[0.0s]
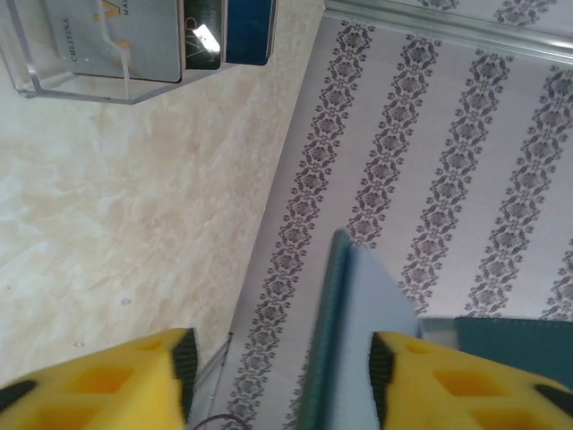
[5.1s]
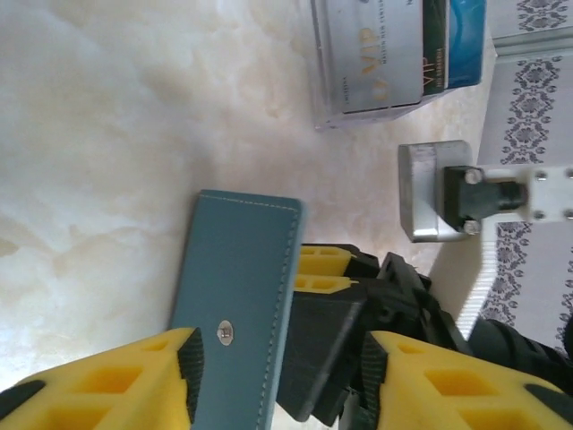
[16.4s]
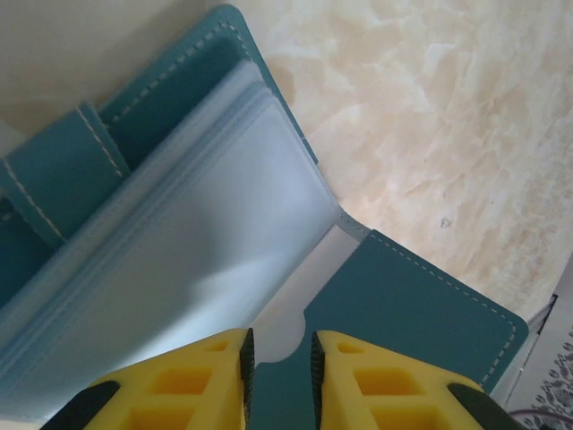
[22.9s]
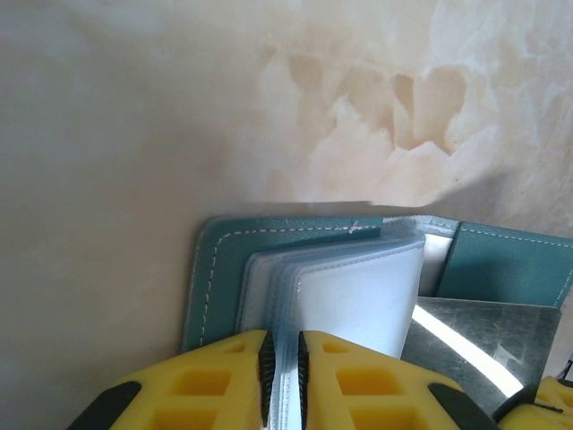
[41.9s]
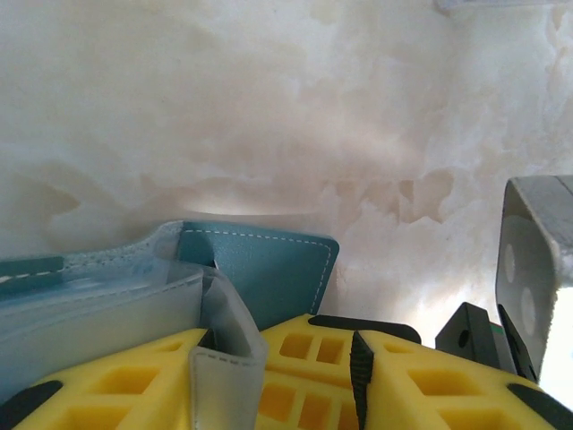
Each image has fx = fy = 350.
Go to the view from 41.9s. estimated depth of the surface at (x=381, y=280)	0.171 meters
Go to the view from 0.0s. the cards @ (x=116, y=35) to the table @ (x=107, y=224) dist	0.132 meters
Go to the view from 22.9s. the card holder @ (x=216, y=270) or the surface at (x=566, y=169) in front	the card holder @ (x=216, y=270)
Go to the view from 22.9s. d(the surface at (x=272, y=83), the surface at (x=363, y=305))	0.067 meters
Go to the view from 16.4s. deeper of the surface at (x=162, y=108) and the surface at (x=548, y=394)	the surface at (x=548, y=394)
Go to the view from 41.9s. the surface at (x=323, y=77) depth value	0.114 meters
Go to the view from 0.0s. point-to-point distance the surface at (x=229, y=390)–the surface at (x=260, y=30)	0.777 meters
